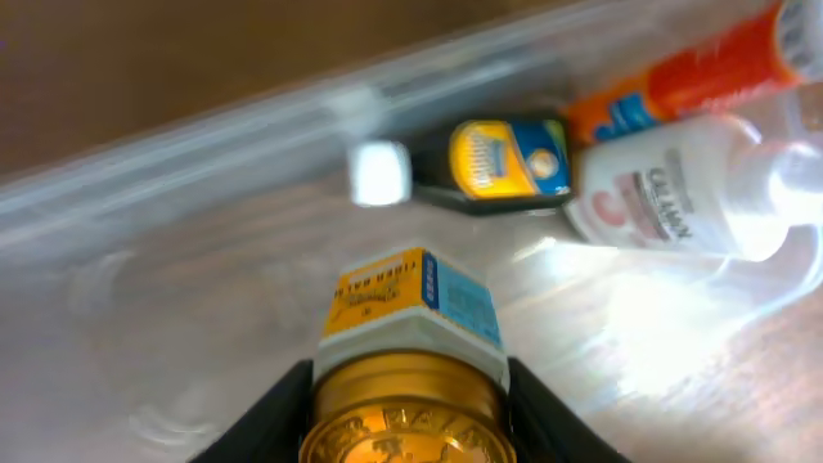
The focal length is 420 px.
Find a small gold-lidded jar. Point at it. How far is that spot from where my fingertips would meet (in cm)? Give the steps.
Where the fingertips would meet: at (409, 380), depth ≈ 9.5 cm
Small gold-lidded jar: at (409, 409), depth ≈ 6.6 cm
Forward = object depth − fingertip depth = 6.6 − 9.5 = -2.9 cm
Right of the fingertips ≈ 0.0 cm
Down from the fingertips ≈ -0.6 cm
Total distance = √(forward² + right² + down²) = √((-2.9)² + 0.0² + (-0.6)²) = 3.0 cm
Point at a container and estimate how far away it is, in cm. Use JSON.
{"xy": [178, 245], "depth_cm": 20.4}
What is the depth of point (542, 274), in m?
0.24
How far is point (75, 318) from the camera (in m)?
0.20
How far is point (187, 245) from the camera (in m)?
0.20
